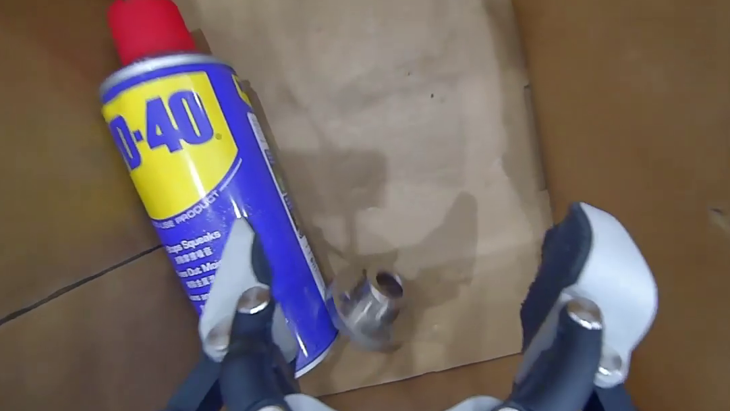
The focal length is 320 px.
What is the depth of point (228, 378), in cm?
7.0
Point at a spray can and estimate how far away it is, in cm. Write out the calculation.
Position in the image: (179, 117)
Endpoints: (149, 215), (273, 157)
Size in pixels = √((273 − 149)² + (215 − 157)²) = 137 px
Physical size ≈ 6.0 cm
Distance = focal length × physical size ÷ size in pixels = 320 × 6.0 ÷ 137 = 14.0 cm
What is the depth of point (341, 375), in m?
0.23
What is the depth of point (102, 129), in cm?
14.5
